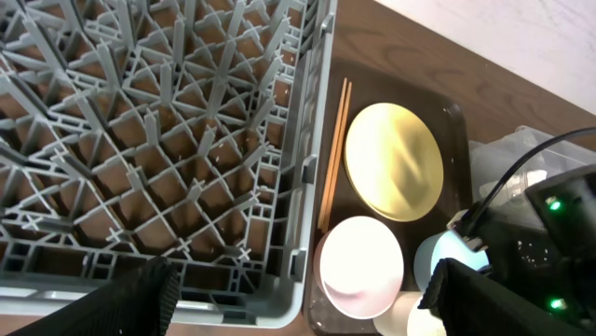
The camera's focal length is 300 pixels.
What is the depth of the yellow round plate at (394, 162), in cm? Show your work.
True size: about 18.2 cm
Edges: (393, 105), (393, 219)
Size in the image = 219 - 105 = 114 px
Depth = focal length * true size / size in the image = 300 * 18.2 / 114 = 47.9 cm
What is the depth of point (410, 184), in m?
0.481
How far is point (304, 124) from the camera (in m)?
0.359
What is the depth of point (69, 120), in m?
0.308
